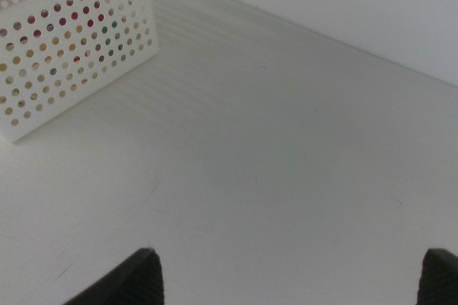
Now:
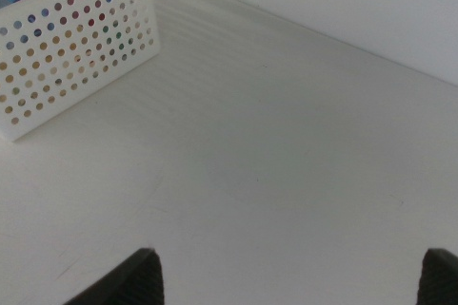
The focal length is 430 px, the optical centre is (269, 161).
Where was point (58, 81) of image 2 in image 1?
[58, 82]
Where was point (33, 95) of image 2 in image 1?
[33, 96]
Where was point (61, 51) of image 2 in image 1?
[60, 52]
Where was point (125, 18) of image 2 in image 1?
[124, 19]
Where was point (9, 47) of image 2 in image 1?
[8, 48]
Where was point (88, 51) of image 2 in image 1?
[87, 52]
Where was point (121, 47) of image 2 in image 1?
[120, 47]
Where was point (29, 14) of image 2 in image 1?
[28, 15]
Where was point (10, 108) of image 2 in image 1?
[10, 110]
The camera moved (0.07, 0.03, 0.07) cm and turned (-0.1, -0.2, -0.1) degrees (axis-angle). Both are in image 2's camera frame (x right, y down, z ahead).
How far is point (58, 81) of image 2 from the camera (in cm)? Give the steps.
Same point in image 1: (58, 82)
Lens distortion: small
Corrected for the turn = (58, 82) rotated by (0.1, 0.2, 0.1) degrees = (60, 81)
Disparity in x = 60 - 58 = 2 px, too small to triangulate
Estimated depth ≈ 50.4 cm
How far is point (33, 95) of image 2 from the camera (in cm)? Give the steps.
Same point in image 1: (33, 96)
Lens distortion: small
Corrected for the turn = (33, 96) rotated by (0.1, 0.2, 0.1) degrees = (35, 95)
Disparity in x = 35 - 33 = 2 px, too small to triangulate
Estimated depth ≈ 47.9 cm
